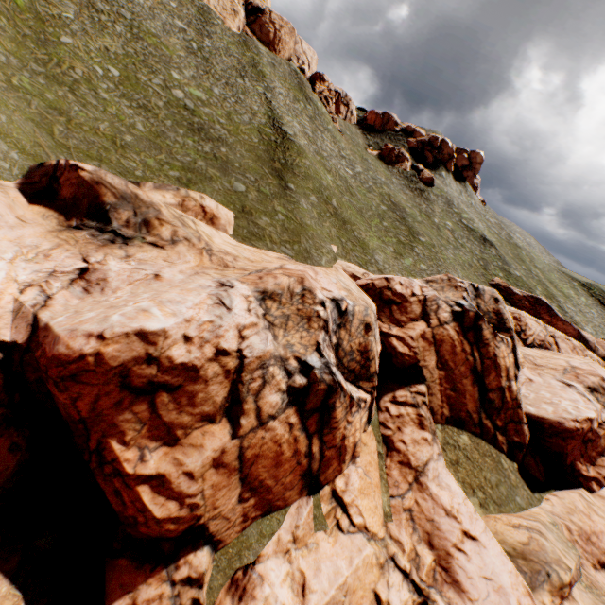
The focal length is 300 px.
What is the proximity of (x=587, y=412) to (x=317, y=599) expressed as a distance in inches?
956

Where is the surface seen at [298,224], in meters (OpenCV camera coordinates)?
(-0.40, -7.30, 28.33)

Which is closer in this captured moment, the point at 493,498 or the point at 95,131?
the point at 493,498

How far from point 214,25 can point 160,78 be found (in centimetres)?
2247

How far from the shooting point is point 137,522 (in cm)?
912

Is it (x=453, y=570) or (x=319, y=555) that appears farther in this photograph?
(x=453, y=570)

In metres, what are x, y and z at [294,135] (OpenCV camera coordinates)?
(-1.01, -20.98, 38.03)

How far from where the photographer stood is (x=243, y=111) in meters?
36.2

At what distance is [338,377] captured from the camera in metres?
13.1

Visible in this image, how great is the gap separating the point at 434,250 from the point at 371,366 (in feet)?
102

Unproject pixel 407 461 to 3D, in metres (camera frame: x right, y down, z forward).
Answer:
(5.91, 8.93, 16.95)

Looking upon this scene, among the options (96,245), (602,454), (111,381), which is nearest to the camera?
(111,381)

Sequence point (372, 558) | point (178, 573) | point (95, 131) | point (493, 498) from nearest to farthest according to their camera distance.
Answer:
point (178, 573) → point (372, 558) → point (493, 498) → point (95, 131)

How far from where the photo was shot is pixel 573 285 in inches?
2569

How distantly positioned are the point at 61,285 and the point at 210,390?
283 inches

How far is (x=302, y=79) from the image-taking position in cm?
5400

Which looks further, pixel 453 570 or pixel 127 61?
pixel 127 61

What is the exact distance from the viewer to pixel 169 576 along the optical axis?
9.74 m

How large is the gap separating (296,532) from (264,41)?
68164 millimetres

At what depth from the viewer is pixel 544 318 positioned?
43250 mm

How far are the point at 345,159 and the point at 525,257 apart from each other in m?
43.6

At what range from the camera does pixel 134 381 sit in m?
8.93

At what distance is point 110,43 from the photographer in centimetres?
2848
